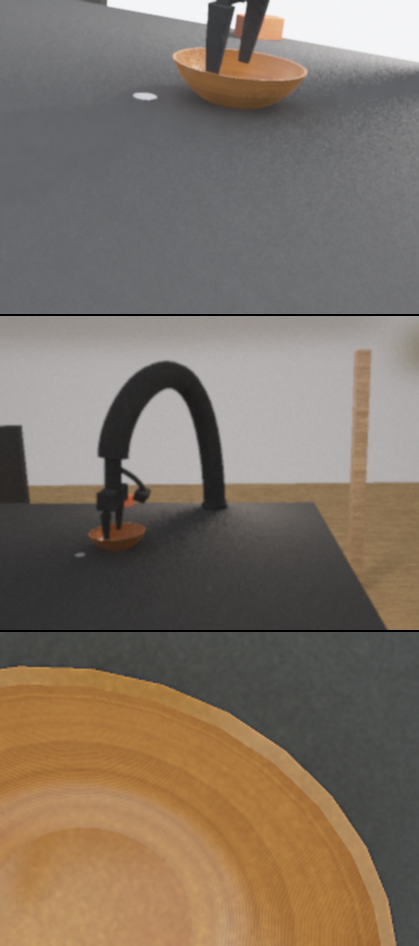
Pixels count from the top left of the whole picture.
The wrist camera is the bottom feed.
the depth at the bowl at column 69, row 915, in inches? 5.4
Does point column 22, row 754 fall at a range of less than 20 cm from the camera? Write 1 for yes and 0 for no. 1
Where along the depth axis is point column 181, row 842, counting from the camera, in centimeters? 13.5
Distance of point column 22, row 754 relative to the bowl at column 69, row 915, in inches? 2.1
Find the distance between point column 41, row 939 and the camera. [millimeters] 139
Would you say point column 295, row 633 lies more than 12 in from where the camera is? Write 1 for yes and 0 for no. 0
